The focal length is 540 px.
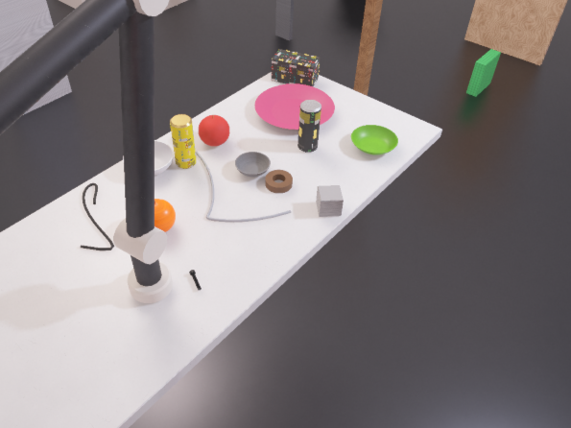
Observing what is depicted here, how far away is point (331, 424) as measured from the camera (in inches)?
69.08

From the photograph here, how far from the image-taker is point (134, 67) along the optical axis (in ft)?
2.56

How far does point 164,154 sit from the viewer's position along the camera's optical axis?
137.6 cm

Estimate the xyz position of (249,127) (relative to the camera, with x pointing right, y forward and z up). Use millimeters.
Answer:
(-102, 1494, 241)

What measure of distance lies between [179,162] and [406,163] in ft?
1.91

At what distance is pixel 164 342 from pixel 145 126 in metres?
0.41

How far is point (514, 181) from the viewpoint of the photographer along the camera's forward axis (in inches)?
103.61

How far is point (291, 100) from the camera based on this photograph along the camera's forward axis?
1.59 m

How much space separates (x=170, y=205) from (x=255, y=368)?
35.85 inches

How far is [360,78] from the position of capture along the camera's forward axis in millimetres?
2631

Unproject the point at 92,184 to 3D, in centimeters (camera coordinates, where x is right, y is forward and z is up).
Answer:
(-47.0, 130.0, 7.1)

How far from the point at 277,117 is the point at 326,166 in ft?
0.79

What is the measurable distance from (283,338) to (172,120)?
1004 millimetres

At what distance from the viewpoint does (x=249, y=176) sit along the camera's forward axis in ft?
4.34

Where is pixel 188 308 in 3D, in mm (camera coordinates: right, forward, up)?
(-192, 1063, -187)

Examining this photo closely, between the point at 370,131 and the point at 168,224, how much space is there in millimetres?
624

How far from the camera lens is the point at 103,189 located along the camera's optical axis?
129.6 centimetres

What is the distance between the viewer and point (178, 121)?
1276mm
